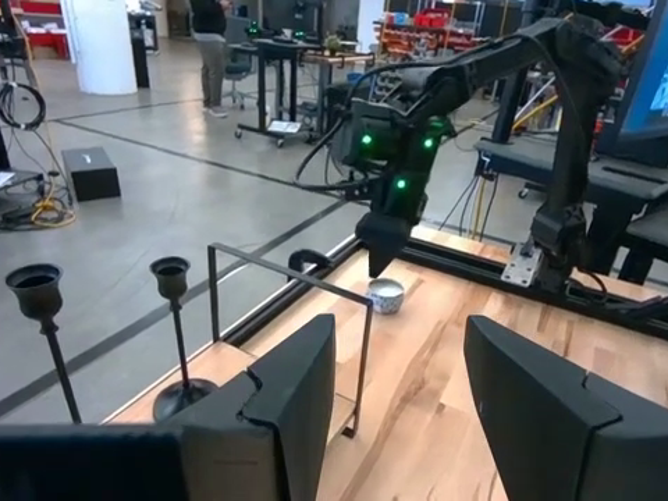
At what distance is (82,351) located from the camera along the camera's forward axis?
1594 mm

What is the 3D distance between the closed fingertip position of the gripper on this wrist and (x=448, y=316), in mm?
708

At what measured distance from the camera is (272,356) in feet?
0.269

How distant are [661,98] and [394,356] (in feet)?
3.069

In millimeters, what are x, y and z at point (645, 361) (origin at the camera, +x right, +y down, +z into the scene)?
(501, 178, 689)

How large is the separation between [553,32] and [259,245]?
1870 mm

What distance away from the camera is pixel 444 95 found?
20.05 inches

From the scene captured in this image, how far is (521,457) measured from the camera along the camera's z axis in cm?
7.7

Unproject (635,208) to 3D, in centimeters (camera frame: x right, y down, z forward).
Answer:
(70.9, -10.0, 101.3)

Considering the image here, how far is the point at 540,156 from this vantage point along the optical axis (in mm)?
1117

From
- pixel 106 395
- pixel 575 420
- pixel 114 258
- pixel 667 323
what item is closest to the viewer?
pixel 575 420

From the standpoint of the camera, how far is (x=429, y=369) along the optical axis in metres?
0.661

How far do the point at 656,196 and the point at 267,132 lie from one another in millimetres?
3274

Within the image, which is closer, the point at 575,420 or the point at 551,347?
the point at 575,420

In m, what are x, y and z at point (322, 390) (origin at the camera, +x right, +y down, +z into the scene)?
(-0.002, 0.027, 0.086)

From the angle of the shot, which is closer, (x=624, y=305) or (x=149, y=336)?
(x=624, y=305)

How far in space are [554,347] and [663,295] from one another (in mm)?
252

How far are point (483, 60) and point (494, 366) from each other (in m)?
0.530

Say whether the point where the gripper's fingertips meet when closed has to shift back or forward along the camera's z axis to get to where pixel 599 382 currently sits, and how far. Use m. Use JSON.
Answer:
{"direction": "back", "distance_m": 0.040}

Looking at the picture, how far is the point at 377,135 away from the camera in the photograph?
1.682 feet

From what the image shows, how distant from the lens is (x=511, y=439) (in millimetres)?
80

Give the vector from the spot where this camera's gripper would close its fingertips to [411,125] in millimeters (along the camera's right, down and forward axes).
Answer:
(72, -163, 406)

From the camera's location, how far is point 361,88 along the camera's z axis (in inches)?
20.39

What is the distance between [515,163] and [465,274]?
0.389 meters

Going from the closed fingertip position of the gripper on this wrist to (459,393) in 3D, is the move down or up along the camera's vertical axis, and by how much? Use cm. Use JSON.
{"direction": "down", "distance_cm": 18.0}

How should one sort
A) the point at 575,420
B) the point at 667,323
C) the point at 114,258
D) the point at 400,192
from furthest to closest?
the point at 114,258 → the point at 667,323 → the point at 400,192 → the point at 575,420

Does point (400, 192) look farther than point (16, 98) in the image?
No
